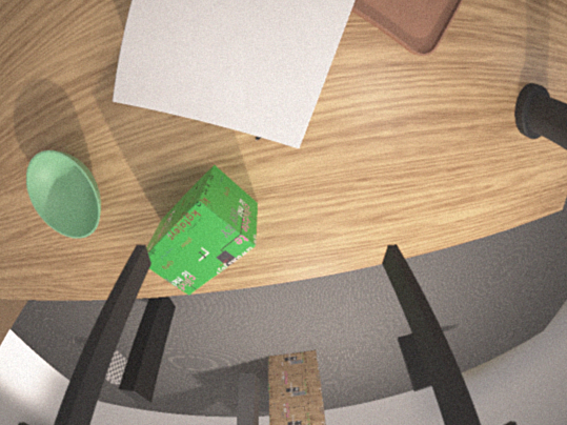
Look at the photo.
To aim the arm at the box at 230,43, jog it 1.1 inches left and 3.5 inches up.
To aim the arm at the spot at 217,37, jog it 1.5 inches left and 3.7 inches up.
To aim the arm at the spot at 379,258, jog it 7.2 inches right and 8.3 inches down.
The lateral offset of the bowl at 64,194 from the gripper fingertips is 12.4 inches left.
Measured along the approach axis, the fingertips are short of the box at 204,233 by 5.5 inches.
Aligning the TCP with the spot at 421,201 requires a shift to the right.
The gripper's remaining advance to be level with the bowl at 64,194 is 8.8 inches.
